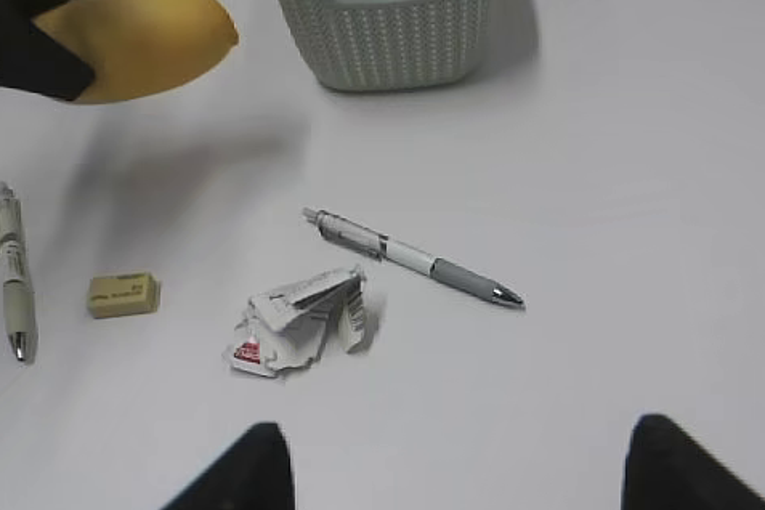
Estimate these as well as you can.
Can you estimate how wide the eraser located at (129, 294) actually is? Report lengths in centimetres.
2.2 centimetres
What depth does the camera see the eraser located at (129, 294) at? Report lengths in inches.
16.8 inches
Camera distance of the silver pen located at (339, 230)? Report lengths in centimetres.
45.4 centimetres
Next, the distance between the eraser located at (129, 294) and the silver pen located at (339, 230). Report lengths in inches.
4.6 inches
